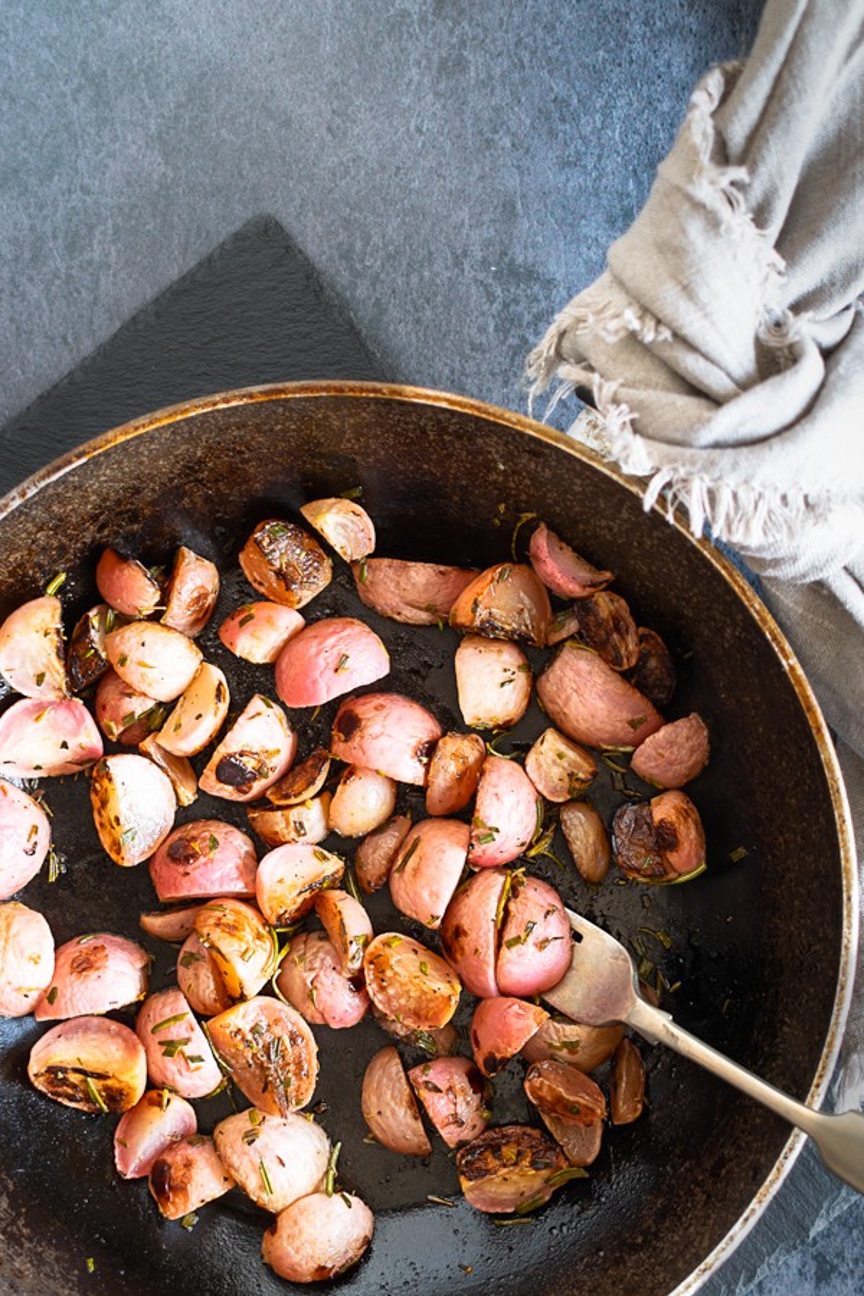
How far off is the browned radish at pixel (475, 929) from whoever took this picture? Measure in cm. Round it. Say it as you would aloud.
fifty-two centimetres

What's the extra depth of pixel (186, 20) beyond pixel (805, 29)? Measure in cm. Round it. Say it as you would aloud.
nineteen centimetres

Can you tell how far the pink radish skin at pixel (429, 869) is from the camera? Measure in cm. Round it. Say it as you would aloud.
fifty-two centimetres

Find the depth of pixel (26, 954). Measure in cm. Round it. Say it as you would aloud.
fifty-two centimetres

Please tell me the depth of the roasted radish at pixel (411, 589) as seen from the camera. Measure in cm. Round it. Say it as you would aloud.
fifty-five centimetres

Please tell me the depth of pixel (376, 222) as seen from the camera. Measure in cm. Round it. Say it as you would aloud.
sixty-one centimetres

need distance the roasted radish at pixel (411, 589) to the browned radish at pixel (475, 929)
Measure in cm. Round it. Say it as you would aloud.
eleven centimetres

